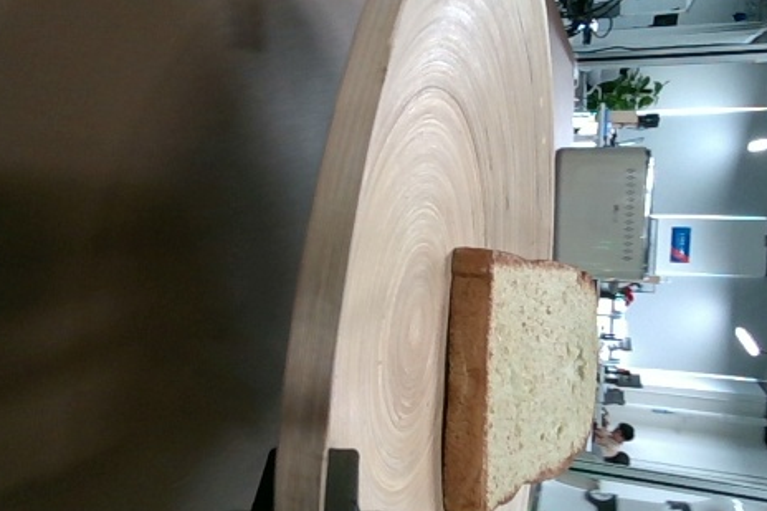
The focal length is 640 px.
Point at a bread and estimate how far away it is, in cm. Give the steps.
Position in the image: (523, 328)
Edge pixels: (517, 492), (526, 260)
Size in the image = √((526 − 517)² + (492 − 260)²) = 232 px
Real size ≈ 10.0 cm
Distance = focal length × real size ÷ size in the image = 640 × 10.0 ÷ 232 = 27.6 cm
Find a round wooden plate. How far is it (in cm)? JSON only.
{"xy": [438, 161], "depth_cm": 22.9}
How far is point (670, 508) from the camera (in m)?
1.16
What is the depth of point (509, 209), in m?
0.30
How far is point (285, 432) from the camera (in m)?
0.10
